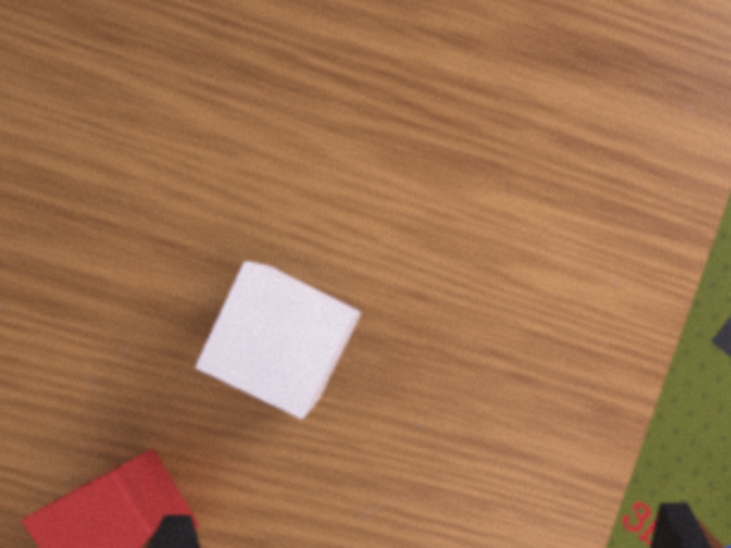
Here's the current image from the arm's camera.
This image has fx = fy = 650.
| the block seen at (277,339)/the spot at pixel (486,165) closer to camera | block seen at (277,339) |
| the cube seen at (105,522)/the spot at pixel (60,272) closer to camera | cube seen at (105,522) |
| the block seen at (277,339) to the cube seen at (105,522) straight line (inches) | 3.3 |
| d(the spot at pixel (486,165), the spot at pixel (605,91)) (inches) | 2.0 |
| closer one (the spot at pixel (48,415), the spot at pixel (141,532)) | spot at pixel (141,532) |
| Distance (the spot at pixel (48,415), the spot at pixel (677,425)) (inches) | 9.6 |
